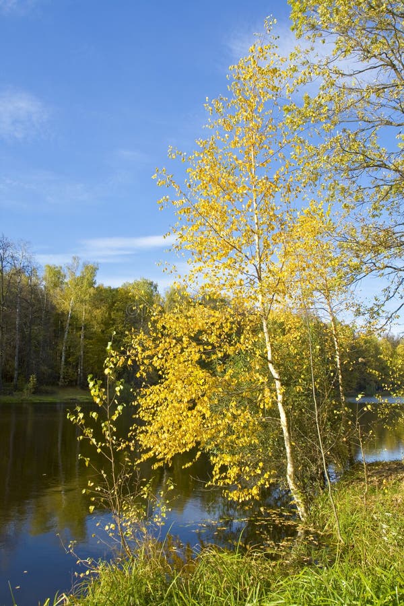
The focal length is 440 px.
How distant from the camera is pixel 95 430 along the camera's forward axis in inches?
869

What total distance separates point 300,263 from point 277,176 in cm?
170

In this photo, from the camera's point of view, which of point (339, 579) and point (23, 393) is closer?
point (339, 579)

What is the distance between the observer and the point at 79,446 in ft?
58.1

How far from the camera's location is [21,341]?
4134cm

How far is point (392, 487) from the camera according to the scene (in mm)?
9375

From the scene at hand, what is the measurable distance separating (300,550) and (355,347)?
8.65m

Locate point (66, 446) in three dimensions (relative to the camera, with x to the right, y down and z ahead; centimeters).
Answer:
(-543, 572, 1766)

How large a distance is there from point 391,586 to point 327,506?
4970 mm

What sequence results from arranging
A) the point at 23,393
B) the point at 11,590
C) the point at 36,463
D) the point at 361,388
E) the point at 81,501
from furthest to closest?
the point at 361,388
the point at 23,393
the point at 36,463
the point at 81,501
the point at 11,590

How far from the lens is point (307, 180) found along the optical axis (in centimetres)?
822

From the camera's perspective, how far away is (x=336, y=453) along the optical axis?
11.4 meters

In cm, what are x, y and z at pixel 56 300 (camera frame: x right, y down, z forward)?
(-1486, -24, 4500)

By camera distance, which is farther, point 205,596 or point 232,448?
point 232,448

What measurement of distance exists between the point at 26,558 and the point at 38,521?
5.91 feet

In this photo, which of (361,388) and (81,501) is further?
(361,388)

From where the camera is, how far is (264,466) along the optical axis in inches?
406

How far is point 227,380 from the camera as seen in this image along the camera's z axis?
7.60 m

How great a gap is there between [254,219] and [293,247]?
0.88 m

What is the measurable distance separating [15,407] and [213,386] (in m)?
26.7

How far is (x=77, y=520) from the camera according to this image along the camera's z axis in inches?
376

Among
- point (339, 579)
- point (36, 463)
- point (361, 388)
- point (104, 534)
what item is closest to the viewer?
point (339, 579)

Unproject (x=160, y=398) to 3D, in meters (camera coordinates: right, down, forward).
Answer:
(-0.69, 1.59, 7.32)
